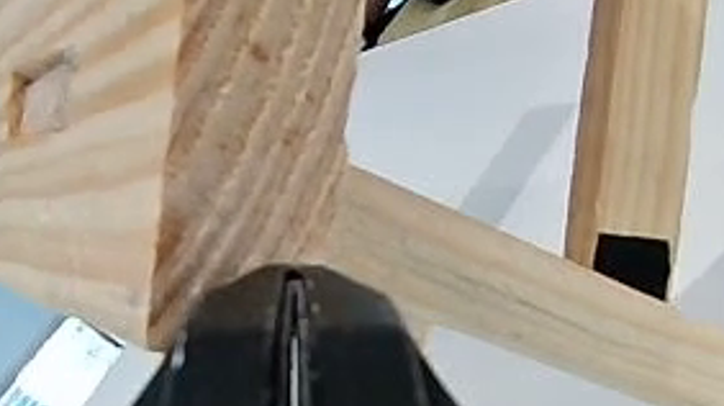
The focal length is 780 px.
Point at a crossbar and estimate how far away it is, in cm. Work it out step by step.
Location: (637, 32)
Edge pixels: (592, 27), (704, 41)
Span in pixels = √((704 − 592)² + (41 − 27)²) = 113 px
True span ≈ 2.4 cm
Depth = focal length × true span / span in pixels = 780 × 2.4 / 113 = 16.6 cm
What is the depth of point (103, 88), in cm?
11.2
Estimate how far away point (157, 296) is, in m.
0.10
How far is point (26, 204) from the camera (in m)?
0.14
